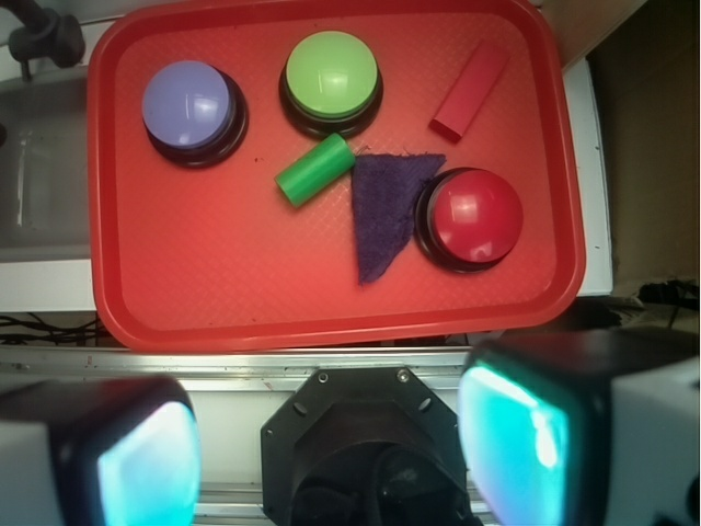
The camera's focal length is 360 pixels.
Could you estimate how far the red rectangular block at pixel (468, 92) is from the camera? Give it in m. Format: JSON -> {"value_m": 0.296}
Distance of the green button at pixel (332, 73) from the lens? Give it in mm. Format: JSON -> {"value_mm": 271}
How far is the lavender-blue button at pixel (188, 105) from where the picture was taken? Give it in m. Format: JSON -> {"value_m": 0.270}
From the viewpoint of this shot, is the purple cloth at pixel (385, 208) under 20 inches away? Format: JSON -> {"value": true}
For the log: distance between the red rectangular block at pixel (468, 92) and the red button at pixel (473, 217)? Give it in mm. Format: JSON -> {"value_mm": 112}
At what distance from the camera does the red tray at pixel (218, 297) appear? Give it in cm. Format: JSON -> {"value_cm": 29.7}
